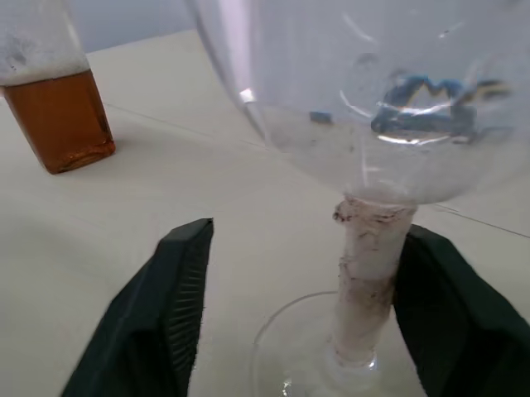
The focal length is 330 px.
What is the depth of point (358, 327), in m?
0.090
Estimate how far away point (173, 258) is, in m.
0.071
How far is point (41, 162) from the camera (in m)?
0.249
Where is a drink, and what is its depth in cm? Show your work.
Pixel: (60, 112)
Edge pixels: (46, 79), (74, 168)
Span in pixels = sqrt((74 - 46)**2 + (168 - 79)**2) = 93 px
Actual span ~ 6.7 cm
Distance from the camera = focal length * actual span / span in pixels = 330 * 6.7 / 93 = 23.8 cm
